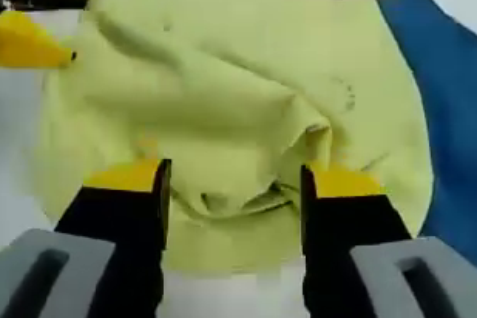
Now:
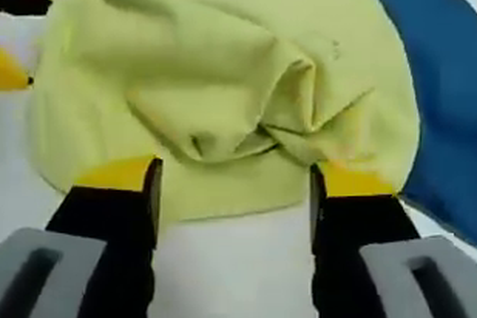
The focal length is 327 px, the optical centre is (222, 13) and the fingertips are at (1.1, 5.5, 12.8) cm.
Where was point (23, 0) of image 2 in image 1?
out of view
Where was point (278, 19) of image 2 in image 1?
[291, 60]
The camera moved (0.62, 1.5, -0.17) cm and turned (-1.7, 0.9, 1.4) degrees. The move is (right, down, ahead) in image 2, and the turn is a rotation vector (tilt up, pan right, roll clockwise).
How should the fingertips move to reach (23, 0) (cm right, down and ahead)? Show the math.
Match in image 1: out of view, so can't triangulate
Depth by eye ≈ 18.3 cm
Right of the camera ≈ -12.9 cm
Down from the camera ≈ -0.8 cm
From the fingertips = (right, down, depth) - fingertips = (-12.9, -0.8, 18.3) - (1.1, 5.5, 12.8) = (-14.0, -6.3, 5.5) cm
Between the fingers? no
